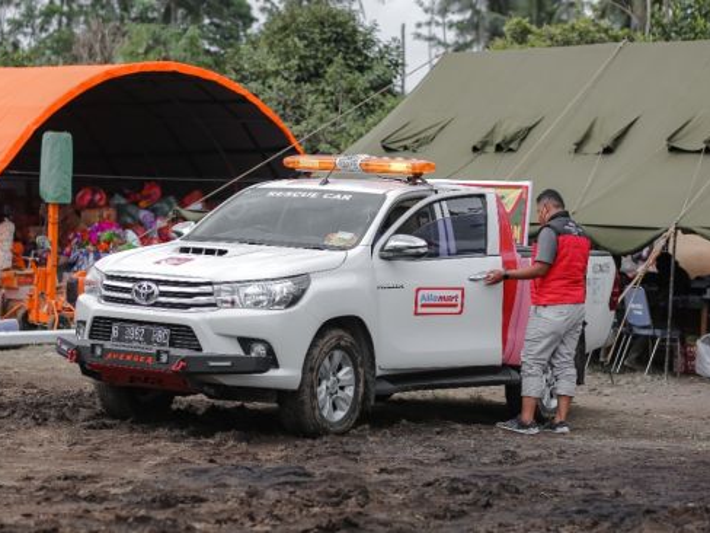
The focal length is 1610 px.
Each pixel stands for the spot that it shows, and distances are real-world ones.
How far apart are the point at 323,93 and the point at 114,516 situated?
27878 mm

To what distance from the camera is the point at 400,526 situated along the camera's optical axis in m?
7.85

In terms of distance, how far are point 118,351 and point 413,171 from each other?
2.95 metres

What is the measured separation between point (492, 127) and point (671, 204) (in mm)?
3527

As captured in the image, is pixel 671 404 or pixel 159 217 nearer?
pixel 671 404

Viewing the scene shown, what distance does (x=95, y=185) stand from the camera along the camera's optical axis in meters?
26.1

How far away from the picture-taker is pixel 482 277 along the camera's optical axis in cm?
1221

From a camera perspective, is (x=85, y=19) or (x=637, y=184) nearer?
(x=637, y=184)

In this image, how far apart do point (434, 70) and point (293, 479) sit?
46.4 feet

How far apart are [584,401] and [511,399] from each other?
235 cm

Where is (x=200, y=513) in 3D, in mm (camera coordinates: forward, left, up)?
(7969, 769, -1223)

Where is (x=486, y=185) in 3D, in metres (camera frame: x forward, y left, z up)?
(17.67, -1.44, 0.89)

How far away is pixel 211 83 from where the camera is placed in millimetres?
23531

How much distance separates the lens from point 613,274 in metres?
14.7

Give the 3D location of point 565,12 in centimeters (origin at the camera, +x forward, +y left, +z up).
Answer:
(5976, -779, 941)

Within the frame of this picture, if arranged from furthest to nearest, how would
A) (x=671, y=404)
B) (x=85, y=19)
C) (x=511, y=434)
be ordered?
(x=85, y=19) → (x=671, y=404) → (x=511, y=434)

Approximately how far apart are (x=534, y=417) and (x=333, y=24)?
957 inches

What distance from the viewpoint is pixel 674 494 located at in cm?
911

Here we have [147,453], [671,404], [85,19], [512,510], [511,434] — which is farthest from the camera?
[85,19]

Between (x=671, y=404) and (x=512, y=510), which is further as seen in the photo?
(x=671, y=404)

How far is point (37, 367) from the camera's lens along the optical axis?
630 inches

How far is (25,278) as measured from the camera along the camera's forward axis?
70.2 feet

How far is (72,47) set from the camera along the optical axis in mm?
51231
